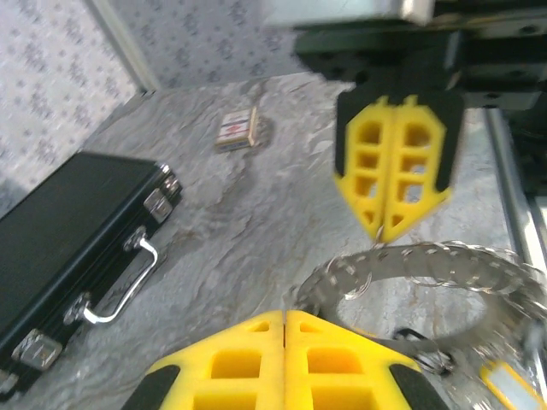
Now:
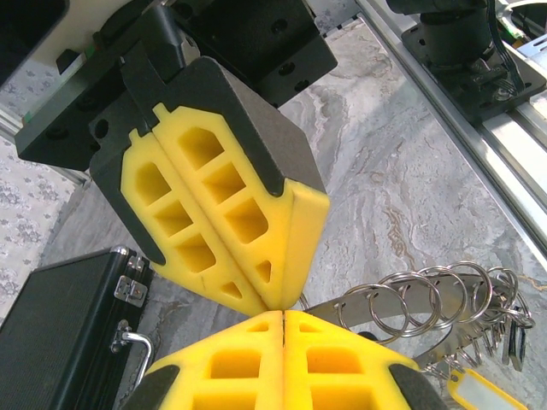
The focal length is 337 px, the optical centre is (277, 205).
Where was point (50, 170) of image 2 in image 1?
[122, 69]
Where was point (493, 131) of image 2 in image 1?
[541, 208]
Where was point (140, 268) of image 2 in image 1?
[173, 190]
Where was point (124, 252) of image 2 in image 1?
[165, 170]
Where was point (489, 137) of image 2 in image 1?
[535, 212]
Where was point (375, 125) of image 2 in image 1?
hidden
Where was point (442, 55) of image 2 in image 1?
[528, 120]
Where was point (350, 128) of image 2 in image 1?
hidden
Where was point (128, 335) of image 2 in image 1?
[141, 241]
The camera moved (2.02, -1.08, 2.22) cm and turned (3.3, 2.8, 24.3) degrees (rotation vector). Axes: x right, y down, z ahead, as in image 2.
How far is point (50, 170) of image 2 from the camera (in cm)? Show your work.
In image 1: (122, 69)
Lens distortion: small
Corrected for the turn = (122, 69) rotated by (-3.3, -2.8, -24.3) degrees = (65, 167)
Parallax in x = 65 - 50 = 15 px
Pixels from centre = 65 - 277 = -212 px
Depth = (focal length · move right - pixels from centre · move ahead) / parallax = (337 · 2.02 - (-212) · 2.22) / 15 = (680.74 - (-470.64)) / 15 = 1151.38 / 15 = 76.8 cm
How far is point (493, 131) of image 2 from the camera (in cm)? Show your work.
In image 1: (541, 208)
Lens distortion: small
Corrected for the turn = (541, 208) rotated by (-3.3, -2.8, -24.3) degrees = (497, 125)
Parallax in y = 125 - 131 = -6 px, too small to triangulate
Depth by eye ≈ 31.0 cm
